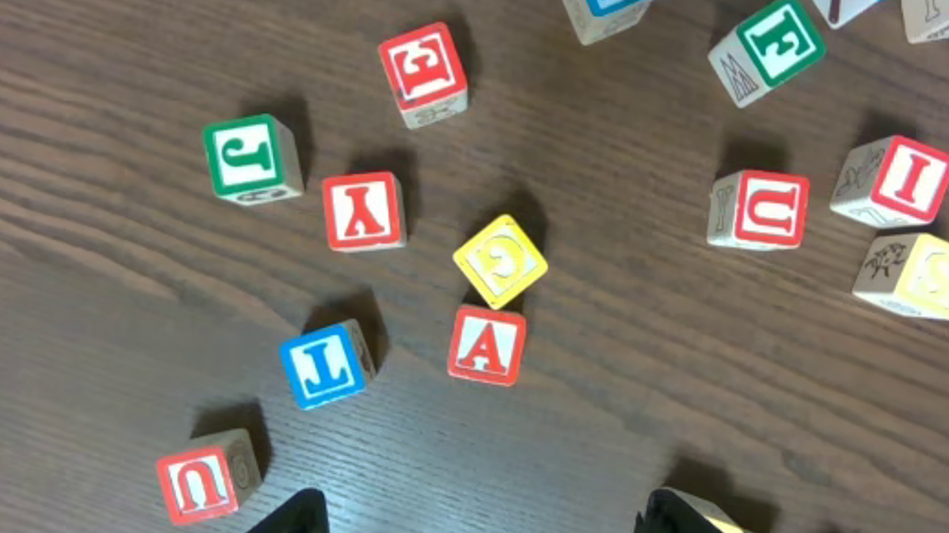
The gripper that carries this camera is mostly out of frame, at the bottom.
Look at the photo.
| the plain yellow-faced cube near [918, 270] sideways distance from gripper | Right: 19 cm |
| depth to the block near [499, 259] | 25 cm |
| TCP to the plain yellow-faced cube near [918, 270] along tool axis | 17 cm |
